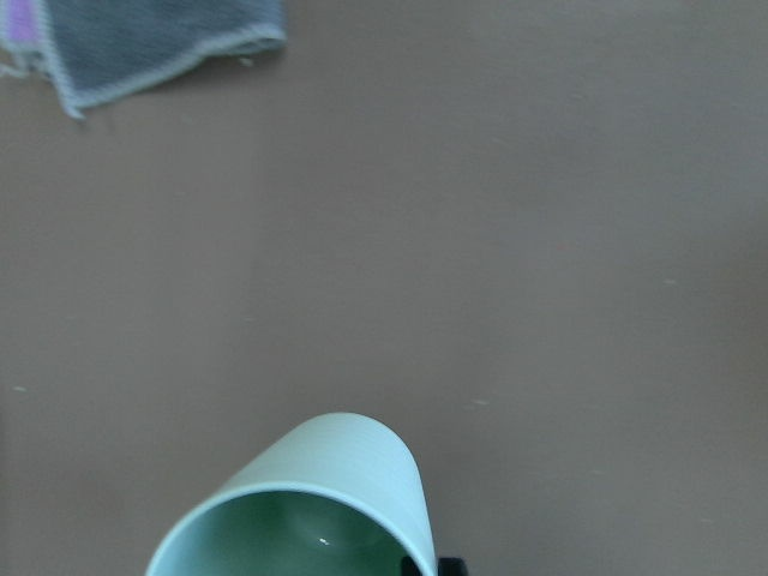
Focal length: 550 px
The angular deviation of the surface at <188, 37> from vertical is 82 deg.
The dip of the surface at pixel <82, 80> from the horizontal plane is 18 deg.
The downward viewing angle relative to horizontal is 79 deg.
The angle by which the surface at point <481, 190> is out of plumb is 90 deg.
